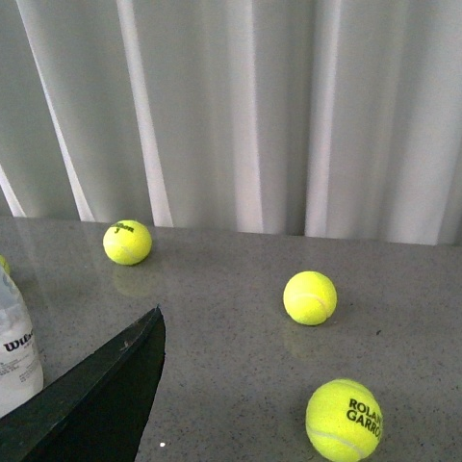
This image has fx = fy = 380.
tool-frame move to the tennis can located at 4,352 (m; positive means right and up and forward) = [-0.240, -0.169, 0.145]
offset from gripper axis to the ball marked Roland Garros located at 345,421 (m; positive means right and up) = [0.039, -0.219]
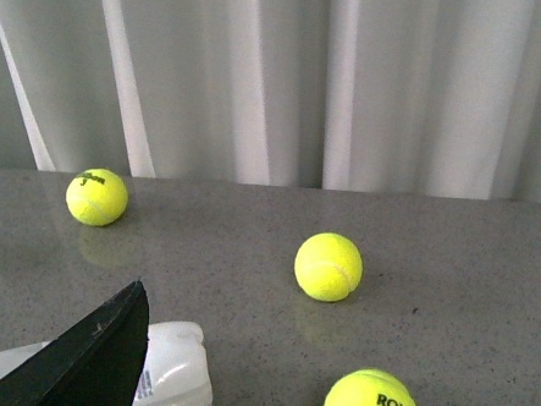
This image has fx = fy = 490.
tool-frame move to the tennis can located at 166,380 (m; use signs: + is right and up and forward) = [-0.107, -0.224, 0.156]
